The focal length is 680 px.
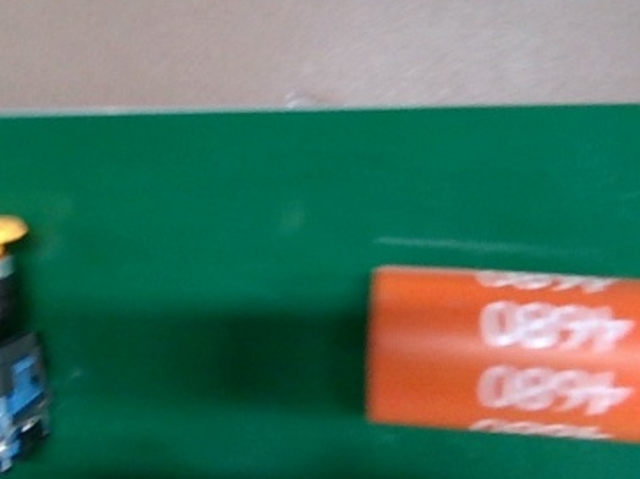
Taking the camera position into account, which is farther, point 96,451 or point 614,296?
point 96,451

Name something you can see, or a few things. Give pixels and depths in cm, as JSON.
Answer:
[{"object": "cylinder", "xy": [528, 353], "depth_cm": 18.1}]

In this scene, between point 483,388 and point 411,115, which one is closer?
point 483,388

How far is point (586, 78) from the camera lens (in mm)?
275

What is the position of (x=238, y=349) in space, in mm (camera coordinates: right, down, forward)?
(-26, 35, 216)

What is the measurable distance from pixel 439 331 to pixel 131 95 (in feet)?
0.573

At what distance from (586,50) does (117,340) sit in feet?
0.684

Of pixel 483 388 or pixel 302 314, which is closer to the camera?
pixel 483 388

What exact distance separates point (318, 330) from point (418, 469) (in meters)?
0.054

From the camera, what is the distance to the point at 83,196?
21.6 centimetres

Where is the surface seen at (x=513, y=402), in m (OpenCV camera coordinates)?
(0.051, 0.043, 0.182)

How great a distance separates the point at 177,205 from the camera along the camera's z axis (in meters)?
0.214

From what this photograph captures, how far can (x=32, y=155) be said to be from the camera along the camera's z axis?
0.708ft

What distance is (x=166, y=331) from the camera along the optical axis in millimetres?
217

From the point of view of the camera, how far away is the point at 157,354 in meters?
0.218

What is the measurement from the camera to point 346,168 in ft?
0.693

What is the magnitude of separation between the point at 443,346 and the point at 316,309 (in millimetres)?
47

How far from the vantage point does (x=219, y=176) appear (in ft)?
0.700
